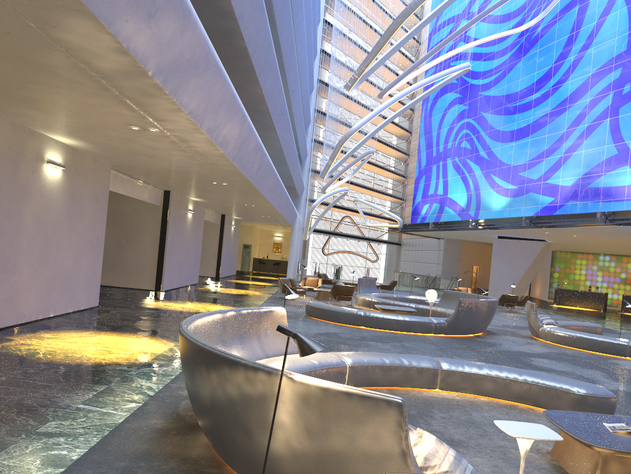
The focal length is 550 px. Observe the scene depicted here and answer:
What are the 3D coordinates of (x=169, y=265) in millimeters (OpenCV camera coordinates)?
(-5099, 350, 19109)

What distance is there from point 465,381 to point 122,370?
4.57 metres

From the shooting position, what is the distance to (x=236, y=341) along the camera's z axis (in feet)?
21.1

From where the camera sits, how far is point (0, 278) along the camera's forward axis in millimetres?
8984

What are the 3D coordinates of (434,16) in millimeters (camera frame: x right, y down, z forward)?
(4818, -9706, 22183)

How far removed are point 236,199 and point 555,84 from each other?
64.9ft

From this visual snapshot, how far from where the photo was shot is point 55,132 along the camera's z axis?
966cm

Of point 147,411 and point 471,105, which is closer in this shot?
point 147,411

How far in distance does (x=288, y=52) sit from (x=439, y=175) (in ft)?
76.3

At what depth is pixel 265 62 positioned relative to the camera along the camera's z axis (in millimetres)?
13531

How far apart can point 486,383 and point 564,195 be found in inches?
928

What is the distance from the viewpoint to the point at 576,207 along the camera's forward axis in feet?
88.7

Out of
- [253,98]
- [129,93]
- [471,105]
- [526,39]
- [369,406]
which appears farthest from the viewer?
[471,105]

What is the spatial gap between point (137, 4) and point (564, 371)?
9.34 m

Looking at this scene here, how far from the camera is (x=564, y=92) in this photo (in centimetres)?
2860

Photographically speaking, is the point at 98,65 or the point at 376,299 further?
the point at 376,299

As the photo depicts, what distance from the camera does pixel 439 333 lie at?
13593 millimetres

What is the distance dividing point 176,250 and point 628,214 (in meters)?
17.9

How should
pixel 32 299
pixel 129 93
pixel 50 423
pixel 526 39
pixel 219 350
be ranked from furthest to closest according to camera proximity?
pixel 526 39, pixel 32 299, pixel 129 93, pixel 50 423, pixel 219 350

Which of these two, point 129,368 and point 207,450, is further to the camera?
point 129,368

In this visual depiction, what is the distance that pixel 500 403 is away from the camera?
7208 mm

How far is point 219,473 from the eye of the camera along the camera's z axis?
4157 mm

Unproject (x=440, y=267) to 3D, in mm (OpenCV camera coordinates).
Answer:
(11278, 1065, 49117)
